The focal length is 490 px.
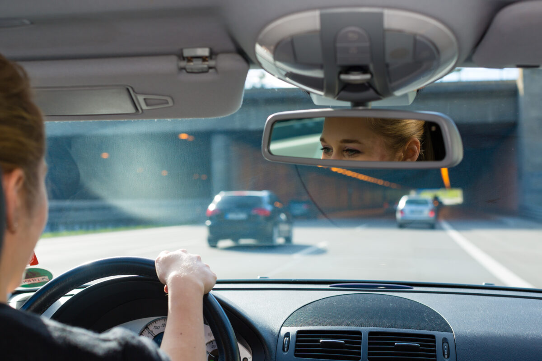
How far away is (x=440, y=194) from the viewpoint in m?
16.9

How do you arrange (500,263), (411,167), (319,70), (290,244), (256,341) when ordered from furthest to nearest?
(290,244)
(500,263)
(256,341)
(411,167)
(319,70)

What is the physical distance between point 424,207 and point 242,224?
13.0m

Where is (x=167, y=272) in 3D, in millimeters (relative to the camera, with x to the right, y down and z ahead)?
(-360, 321, 1727)

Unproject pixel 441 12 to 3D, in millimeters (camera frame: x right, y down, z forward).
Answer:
(556, -549, 1618)

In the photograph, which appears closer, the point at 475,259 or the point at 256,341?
the point at 256,341

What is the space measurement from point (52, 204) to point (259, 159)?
1787 millimetres

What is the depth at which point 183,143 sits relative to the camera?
13.3 ft

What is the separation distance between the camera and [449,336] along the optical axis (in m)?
2.80

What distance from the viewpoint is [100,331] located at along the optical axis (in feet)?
8.69

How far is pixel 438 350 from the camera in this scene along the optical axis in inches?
108

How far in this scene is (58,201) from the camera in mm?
3873

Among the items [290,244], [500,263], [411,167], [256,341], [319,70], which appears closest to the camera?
[319,70]

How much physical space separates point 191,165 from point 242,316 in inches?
80.6

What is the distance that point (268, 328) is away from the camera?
2.93 metres

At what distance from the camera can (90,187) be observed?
4.06 meters

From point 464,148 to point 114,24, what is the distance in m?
1.63

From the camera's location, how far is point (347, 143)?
2498 millimetres

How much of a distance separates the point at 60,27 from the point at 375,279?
2.86 meters

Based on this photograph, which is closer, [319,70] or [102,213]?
[319,70]

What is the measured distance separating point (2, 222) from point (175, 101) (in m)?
1.73

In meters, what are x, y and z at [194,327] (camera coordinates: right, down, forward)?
(-0.23, 0.45, 1.52)
